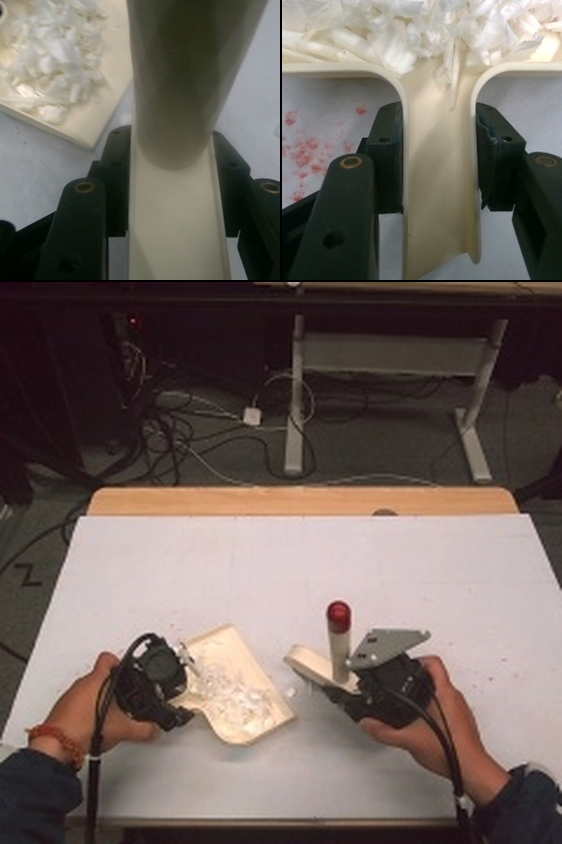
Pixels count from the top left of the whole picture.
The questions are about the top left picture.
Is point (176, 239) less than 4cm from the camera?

No

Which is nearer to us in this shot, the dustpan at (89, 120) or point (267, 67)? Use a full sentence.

In this photo, of the dustpan at (89, 120) and point (267, 67), the one closer to the camera is the dustpan at (89, 120).

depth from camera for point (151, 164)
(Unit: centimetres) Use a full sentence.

Point (151, 164) appears at a camera distance of 8.6cm.

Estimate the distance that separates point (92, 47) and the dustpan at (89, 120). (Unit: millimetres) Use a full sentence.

As the crow flies, point (92, 47) to the dustpan at (89, 120) is 71mm.

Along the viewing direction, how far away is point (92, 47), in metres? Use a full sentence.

Along the camera's viewing axis, point (92, 47) is 0.214m out.

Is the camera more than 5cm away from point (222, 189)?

Yes

